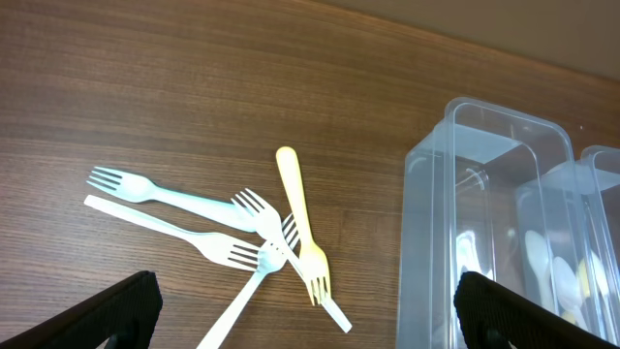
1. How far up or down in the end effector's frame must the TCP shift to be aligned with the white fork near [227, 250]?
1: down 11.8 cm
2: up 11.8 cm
1
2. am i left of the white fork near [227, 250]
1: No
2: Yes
1
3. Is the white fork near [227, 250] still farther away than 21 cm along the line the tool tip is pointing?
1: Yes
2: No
2
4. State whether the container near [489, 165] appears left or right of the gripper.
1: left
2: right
2
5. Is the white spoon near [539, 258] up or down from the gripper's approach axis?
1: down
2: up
1
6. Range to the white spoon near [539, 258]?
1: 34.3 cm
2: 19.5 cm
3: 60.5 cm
1
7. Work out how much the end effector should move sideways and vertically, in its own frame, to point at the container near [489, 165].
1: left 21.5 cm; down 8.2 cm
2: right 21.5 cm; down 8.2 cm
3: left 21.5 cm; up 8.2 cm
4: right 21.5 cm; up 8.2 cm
2
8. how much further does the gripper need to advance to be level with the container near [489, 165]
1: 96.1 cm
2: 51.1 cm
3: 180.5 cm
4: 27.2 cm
4
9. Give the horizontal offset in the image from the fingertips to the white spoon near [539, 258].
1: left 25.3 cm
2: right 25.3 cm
2
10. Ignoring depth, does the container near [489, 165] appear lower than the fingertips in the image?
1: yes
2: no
2
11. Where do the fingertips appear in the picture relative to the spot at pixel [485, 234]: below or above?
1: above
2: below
2
